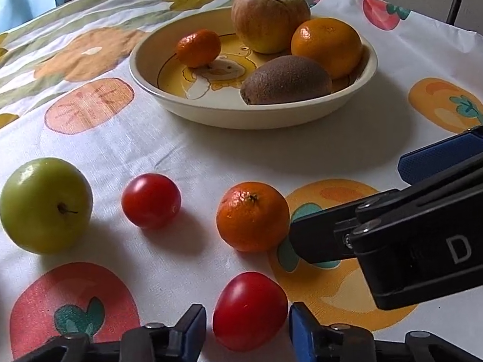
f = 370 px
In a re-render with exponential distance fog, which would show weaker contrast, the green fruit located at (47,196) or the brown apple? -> The brown apple
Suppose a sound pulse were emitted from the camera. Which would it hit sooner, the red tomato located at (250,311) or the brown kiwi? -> The red tomato
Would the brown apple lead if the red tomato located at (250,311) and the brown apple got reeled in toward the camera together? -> No
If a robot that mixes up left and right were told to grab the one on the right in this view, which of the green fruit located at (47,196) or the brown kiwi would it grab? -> The green fruit
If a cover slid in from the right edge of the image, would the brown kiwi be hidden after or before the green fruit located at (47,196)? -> Before
